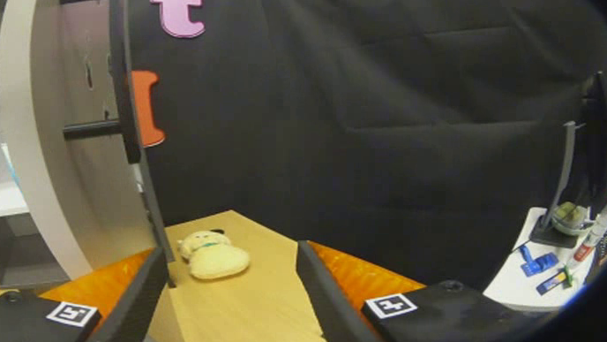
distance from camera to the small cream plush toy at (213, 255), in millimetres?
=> 668 mm.
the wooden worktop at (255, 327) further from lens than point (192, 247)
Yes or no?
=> No.
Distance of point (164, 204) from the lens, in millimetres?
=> 1003 mm.
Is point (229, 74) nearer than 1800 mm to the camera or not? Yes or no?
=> Yes.
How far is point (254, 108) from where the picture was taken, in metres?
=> 1.203 m.
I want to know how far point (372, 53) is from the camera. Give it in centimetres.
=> 99.6 cm.
